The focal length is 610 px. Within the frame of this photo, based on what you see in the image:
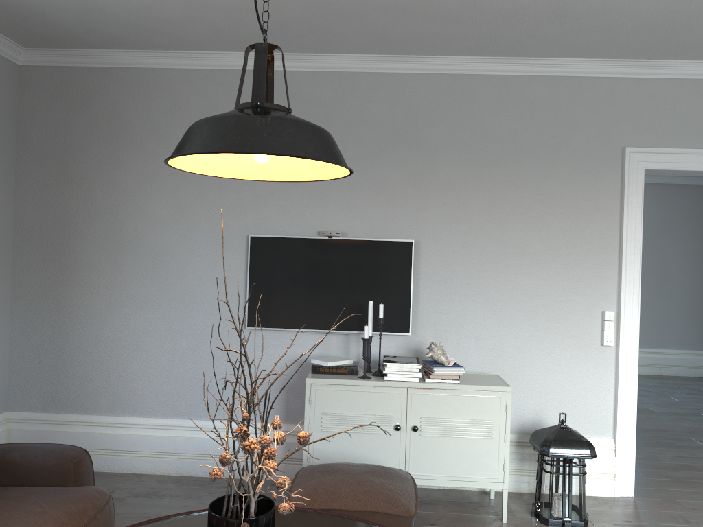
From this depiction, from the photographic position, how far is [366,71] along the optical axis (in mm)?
3929

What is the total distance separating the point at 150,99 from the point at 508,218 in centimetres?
246

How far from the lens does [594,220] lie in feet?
12.7

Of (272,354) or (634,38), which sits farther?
(272,354)

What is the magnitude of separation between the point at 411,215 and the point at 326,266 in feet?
2.10

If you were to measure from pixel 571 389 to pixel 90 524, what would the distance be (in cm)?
285

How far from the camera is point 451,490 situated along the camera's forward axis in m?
3.84

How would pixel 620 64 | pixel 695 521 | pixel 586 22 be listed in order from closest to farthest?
pixel 586 22 → pixel 695 521 → pixel 620 64

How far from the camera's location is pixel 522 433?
3.89 metres

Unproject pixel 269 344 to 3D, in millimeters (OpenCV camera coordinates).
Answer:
(-533, 550, 3958)

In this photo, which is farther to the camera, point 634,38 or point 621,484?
point 621,484

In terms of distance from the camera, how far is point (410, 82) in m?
3.93

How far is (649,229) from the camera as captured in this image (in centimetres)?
843

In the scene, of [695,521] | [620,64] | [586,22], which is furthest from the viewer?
[620,64]

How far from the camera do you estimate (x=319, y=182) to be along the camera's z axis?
395 centimetres

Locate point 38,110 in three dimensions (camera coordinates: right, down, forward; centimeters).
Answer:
(-207, -99, 403)

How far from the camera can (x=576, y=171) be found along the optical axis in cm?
388

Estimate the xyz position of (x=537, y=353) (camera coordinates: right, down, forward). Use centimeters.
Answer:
(118, 60, 388)

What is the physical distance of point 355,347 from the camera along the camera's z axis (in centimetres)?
393

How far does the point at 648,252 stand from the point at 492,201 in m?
5.56

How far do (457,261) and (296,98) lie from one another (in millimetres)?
1484

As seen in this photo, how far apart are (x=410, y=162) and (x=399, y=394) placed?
1483 millimetres

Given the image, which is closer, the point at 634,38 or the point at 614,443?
the point at 634,38
